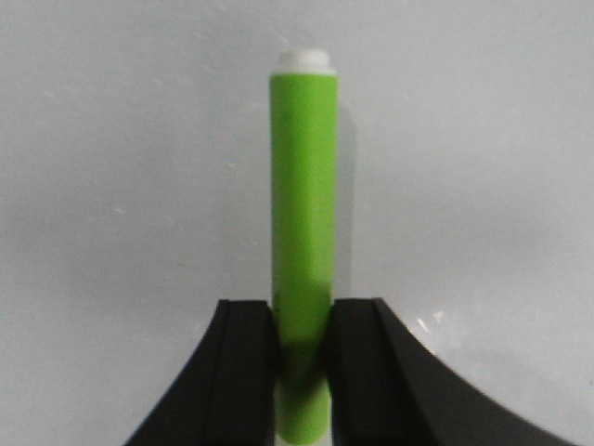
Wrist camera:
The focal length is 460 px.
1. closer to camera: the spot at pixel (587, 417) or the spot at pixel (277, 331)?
spot at pixel (277, 331)
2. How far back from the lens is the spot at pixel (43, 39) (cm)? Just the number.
12.2
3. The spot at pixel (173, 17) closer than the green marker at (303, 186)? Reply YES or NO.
NO
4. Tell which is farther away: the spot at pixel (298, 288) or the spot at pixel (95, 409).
spot at pixel (95, 409)
